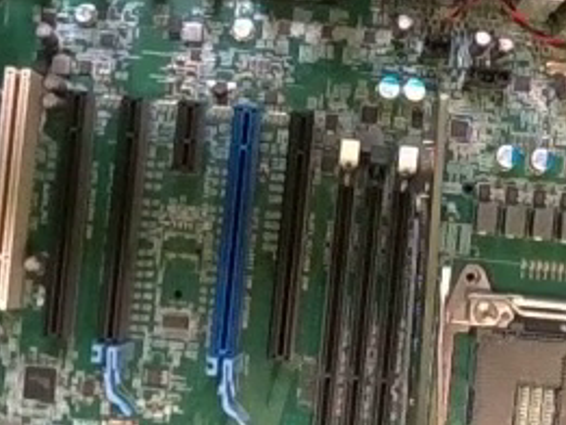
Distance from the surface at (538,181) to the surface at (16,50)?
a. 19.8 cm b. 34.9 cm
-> a
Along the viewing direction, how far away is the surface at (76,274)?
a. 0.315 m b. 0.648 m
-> a
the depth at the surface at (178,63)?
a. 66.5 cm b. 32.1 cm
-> b
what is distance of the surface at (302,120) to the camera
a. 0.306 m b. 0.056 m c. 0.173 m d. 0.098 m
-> a
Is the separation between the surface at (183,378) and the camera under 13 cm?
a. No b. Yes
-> a
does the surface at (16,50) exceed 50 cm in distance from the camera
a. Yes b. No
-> b
